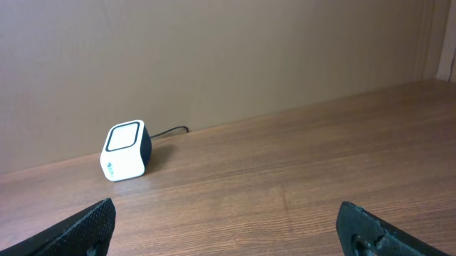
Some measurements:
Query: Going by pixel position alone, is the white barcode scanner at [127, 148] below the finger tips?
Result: no
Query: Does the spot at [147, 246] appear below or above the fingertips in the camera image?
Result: below
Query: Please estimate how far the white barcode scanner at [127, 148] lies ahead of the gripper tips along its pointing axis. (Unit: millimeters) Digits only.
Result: 347
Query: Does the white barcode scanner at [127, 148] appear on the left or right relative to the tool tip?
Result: left
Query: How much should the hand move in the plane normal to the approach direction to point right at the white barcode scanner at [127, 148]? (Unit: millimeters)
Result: left: 209 / down: 171
